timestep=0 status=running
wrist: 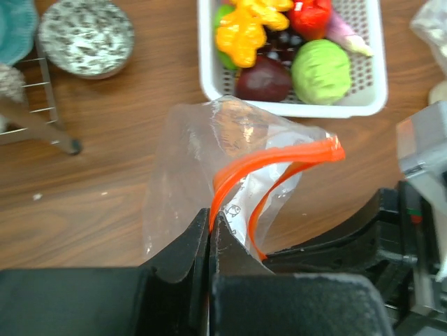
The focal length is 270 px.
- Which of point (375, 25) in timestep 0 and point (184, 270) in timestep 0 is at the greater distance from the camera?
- It's point (375, 25) in timestep 0.
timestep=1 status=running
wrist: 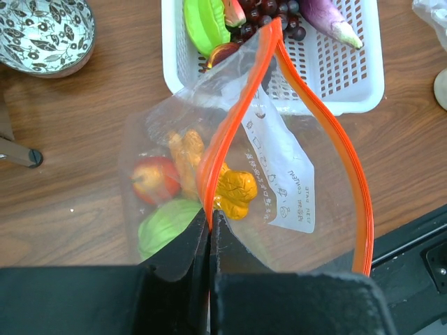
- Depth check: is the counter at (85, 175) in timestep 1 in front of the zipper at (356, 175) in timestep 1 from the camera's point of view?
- No
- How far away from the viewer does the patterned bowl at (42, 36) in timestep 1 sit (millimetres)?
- 345mm.
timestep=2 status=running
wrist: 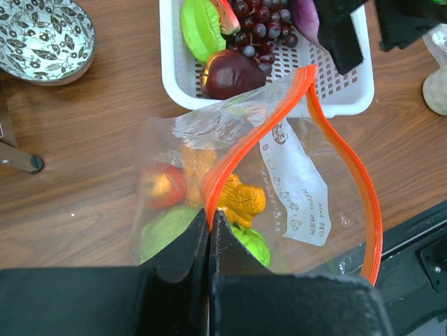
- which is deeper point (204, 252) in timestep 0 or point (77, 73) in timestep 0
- Point (77, 73) in timestep 0, it's more distant.
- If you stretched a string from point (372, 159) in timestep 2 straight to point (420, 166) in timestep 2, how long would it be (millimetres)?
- Roughly 99mm in a straight line.
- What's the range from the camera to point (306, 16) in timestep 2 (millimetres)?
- Roughly 390mm from the viewpoint.
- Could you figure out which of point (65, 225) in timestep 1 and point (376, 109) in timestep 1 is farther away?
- Point (376, 109) in timestep 1 is more distant.
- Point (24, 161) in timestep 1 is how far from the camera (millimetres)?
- 310mm from the camera.
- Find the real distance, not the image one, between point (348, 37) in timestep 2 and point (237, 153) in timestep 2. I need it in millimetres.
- Estimated: 172mm.
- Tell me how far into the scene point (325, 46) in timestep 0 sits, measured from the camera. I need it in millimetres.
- 383mm from the camera.
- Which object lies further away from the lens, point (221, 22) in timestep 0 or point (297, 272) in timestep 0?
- Point (221, 22) in timestep 0 lies farther out.
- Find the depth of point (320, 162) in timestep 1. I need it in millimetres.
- Estimated at 422mm.
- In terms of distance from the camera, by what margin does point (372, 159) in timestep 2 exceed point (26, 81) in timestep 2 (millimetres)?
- Point (372, 159) in timestep 2 sits 98mm further back.
